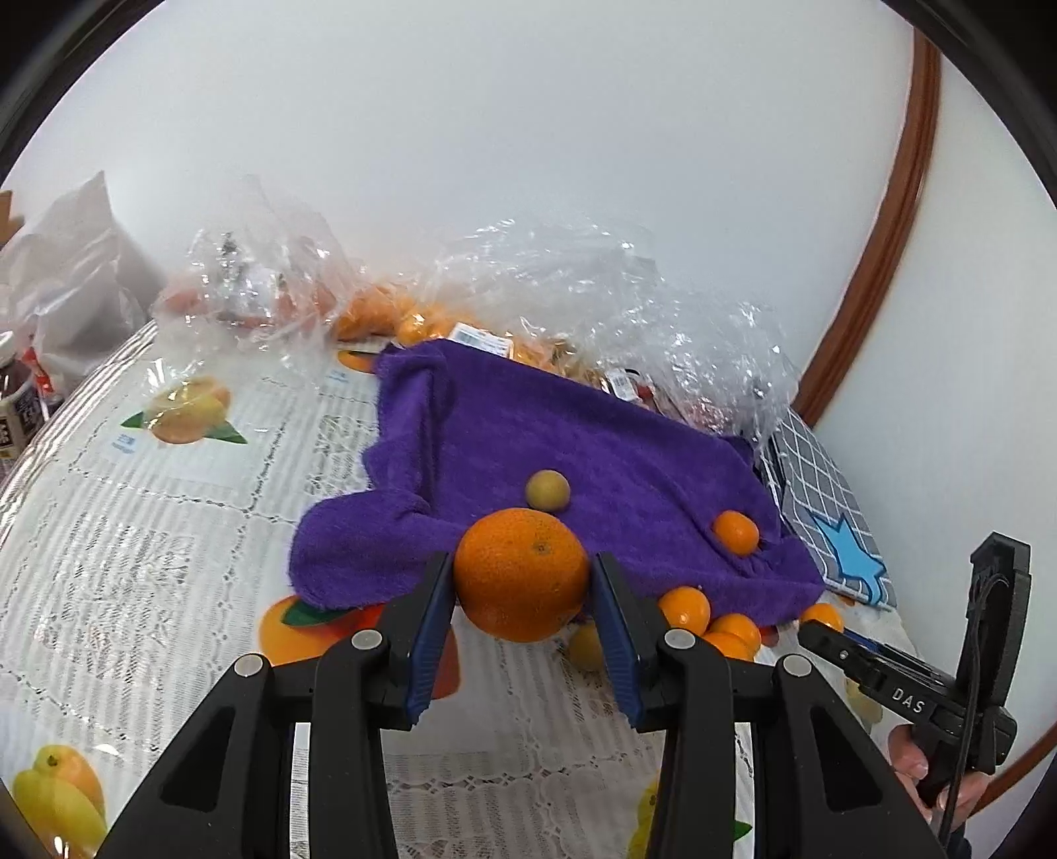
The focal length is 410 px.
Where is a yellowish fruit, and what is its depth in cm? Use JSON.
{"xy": [548, 490], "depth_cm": 24.0}
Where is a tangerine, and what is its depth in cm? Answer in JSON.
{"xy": [519, 573], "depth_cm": 10.5}
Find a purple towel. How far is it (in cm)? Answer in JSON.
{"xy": [468, 421], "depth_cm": 30.1}
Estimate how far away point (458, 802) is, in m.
0.106
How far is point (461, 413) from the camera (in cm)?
30.4
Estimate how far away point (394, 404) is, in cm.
24.7
